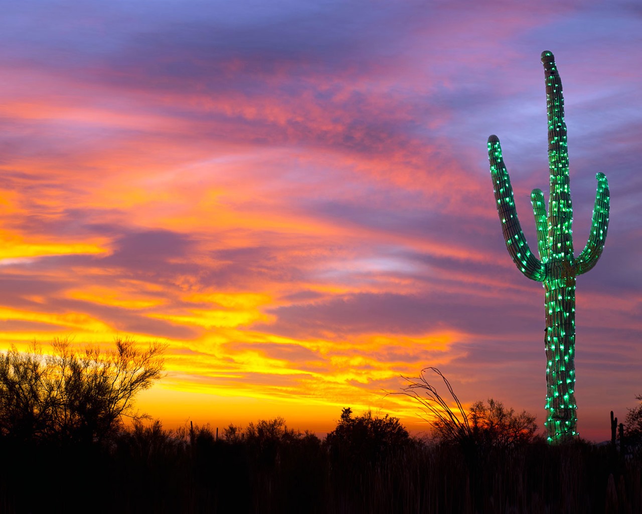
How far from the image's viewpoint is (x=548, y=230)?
2305cm

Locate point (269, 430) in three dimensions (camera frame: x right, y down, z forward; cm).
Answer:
(-190, 643, 2739)

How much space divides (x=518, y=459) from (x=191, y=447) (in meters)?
4.37

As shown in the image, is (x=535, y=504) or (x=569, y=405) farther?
(x=569, y=405)

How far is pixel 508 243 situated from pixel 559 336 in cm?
321

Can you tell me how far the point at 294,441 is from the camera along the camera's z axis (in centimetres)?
1212

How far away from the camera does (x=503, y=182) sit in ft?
71.6

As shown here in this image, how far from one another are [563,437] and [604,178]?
8100 mm

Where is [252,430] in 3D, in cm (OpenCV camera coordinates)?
(-237, 596, 2539)

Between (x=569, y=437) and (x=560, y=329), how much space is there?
316 centimetres

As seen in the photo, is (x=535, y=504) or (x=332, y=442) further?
(x=332, y=442)

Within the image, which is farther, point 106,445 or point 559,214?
point 559,214

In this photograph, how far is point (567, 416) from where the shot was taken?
855 inches

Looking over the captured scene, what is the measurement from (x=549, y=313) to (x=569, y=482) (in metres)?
14.9

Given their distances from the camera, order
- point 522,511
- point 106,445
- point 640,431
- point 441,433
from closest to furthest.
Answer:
point 522,511
point 441,433
point 106,445
point 640,431

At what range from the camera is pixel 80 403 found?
2012cm

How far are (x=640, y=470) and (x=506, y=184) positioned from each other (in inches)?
535

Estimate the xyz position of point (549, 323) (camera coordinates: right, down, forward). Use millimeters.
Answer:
(6970, 2028, 22578)

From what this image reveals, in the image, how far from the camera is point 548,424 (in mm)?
22031

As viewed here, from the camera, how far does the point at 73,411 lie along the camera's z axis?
2022 centimetres

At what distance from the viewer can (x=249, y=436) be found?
16.9 metres

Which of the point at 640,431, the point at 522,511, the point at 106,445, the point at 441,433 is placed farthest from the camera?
the point at 640,431

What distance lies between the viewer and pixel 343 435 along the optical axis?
981 inches
